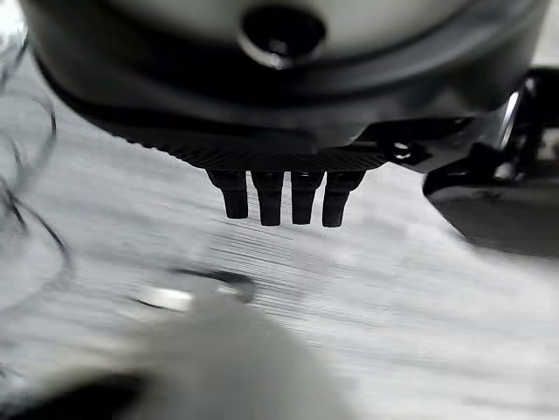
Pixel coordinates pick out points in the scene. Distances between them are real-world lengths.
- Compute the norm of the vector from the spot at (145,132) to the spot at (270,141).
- 3.0cm.
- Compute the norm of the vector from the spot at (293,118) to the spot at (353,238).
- 57.8cm.
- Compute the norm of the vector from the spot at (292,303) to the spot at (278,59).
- 58.0cm.
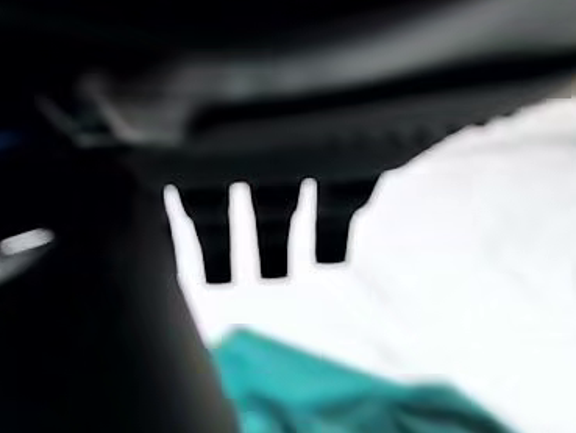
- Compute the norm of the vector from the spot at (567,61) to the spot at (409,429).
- 26.0cm.
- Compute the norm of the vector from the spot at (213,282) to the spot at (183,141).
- 7.5cm.
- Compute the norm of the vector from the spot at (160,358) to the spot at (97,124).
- 4.1cm.
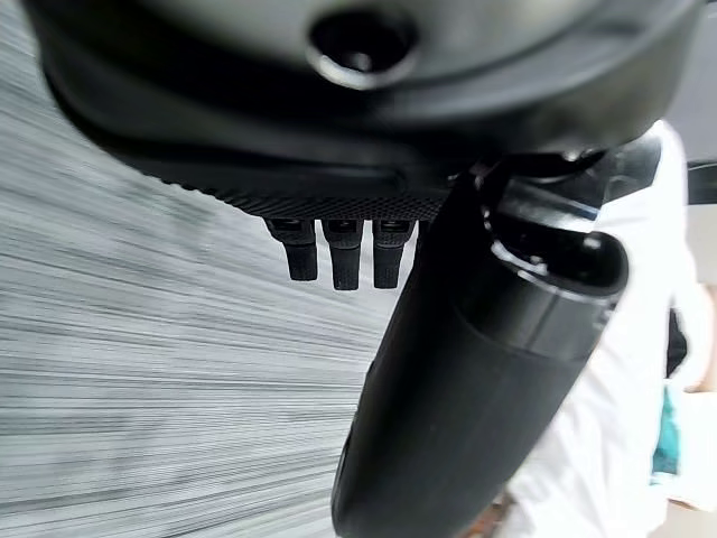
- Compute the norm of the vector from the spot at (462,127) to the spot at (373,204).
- 3.1cm.
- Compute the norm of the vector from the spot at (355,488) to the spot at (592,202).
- 8.1cm.
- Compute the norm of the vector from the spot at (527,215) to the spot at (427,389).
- 3.9cm.
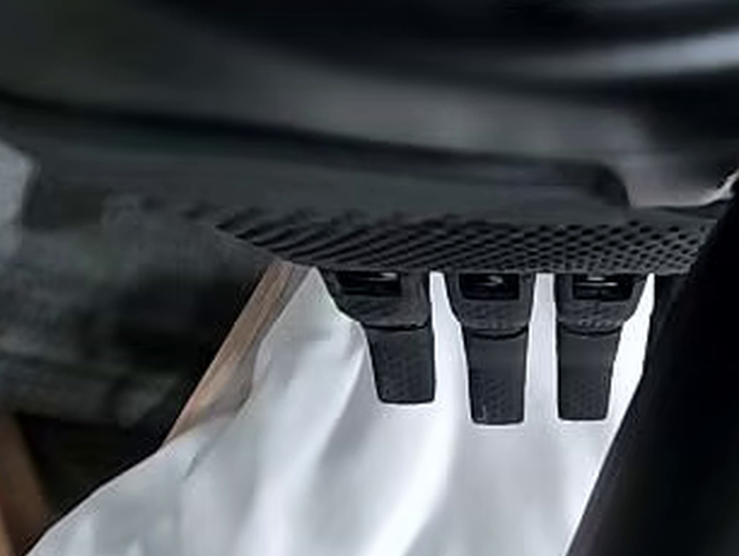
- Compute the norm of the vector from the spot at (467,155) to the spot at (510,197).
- 0.9cm.
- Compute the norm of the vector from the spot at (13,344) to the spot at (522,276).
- 85.1cm.
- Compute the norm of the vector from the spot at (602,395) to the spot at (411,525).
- 20.7cm.
